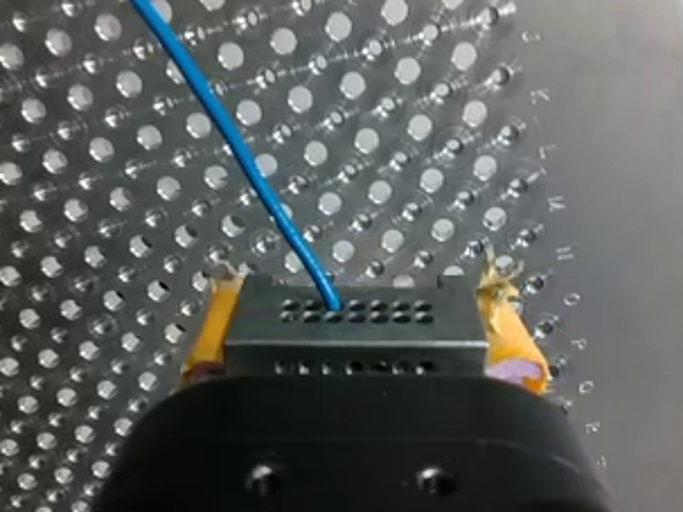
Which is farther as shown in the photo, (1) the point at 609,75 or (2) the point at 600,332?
(2) the point at 600,332

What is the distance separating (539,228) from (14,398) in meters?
0.243

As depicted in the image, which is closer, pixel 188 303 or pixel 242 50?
pixel 242 50

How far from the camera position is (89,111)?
0.849 feet

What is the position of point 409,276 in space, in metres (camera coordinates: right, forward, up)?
(0.027, 0.270, -0.008)

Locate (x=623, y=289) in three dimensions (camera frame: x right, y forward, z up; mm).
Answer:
(110, 263, -13)

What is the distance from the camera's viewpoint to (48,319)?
29.4 centimetres

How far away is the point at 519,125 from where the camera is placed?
24.4 cm

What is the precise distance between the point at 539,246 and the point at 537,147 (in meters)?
0.039

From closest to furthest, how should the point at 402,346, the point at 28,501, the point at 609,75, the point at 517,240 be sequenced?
the point at 402,346
the point at 609,75
the point at 517,240
the point at 28,501

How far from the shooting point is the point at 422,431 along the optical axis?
0.260 feet

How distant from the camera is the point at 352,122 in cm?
25.0

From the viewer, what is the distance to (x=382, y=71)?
242 millimetres

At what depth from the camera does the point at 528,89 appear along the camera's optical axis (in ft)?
0.786

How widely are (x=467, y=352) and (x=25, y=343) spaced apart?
251 mm

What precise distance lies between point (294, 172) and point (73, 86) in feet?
0.288

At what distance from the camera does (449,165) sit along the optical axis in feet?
0.827

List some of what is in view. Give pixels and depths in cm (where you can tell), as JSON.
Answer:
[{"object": "blue cable", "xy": [217, 116]}, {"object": "perforated table", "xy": [14, 325], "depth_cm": 29.7}, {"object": "connector", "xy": [352, 325], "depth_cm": 11.5}]
